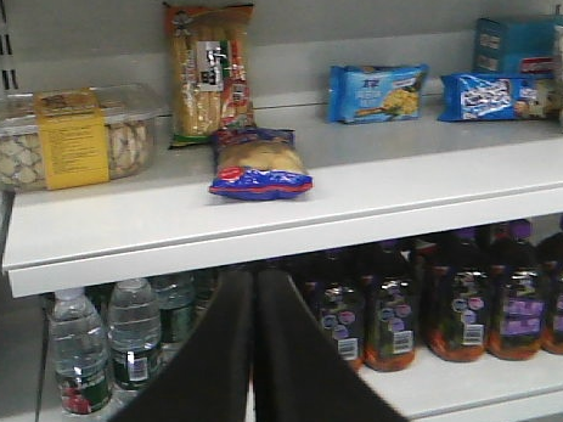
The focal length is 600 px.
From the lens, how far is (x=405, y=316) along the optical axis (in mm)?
840

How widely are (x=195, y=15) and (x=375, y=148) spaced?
31.5cm

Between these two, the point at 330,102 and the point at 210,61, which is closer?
the point at 210,61

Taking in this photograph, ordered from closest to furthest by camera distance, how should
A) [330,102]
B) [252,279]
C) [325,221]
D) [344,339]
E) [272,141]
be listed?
[252,279], [325,221], [272,141], [344,339], [330,102]

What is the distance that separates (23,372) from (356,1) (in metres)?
0.75

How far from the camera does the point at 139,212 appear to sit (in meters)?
0.66

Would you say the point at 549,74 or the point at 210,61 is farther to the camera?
the point at 549,74

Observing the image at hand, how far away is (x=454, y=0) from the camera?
98.1cm

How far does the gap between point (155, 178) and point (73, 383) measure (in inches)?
10.05

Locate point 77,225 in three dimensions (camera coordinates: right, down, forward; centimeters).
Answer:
(-21.4, 1.6, 62.5)

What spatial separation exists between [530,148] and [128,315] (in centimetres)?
57.7

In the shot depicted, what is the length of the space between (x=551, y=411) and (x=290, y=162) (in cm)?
51.6

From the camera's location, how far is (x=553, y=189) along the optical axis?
732 millimetres

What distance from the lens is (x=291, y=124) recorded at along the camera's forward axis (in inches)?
36.86

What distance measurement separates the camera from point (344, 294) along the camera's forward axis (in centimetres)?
81.1

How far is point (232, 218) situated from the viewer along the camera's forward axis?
0.64 metres

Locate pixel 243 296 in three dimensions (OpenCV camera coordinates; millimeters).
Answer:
(-6, 15, 104)

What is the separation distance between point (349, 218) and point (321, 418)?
1.935 ft

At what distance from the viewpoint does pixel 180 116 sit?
83.7 centimetres

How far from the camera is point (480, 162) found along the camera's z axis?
0.79 metres

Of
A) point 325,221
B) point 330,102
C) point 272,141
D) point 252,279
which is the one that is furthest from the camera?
point 330,102

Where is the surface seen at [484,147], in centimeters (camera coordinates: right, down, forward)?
(28.2, -8.9, 84.5)
